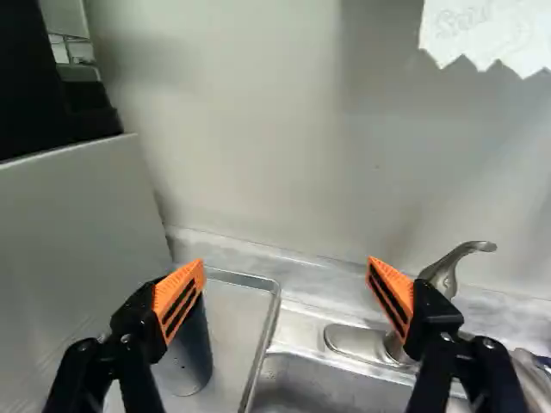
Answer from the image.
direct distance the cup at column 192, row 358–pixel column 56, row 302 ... 18.3 centimetres
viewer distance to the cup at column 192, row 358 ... 25.6 centimetres
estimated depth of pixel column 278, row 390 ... 35.5 centimetres
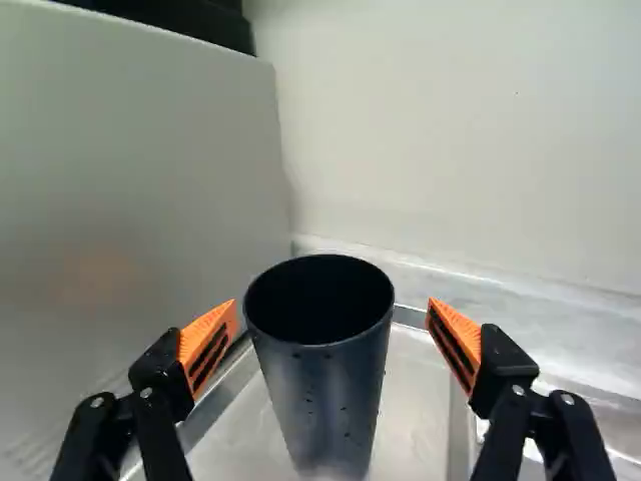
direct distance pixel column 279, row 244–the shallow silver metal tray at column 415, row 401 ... 23.9 centimetres
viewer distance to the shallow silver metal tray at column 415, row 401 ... 24.2 centimetres
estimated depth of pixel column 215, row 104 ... 20.6 centimetres
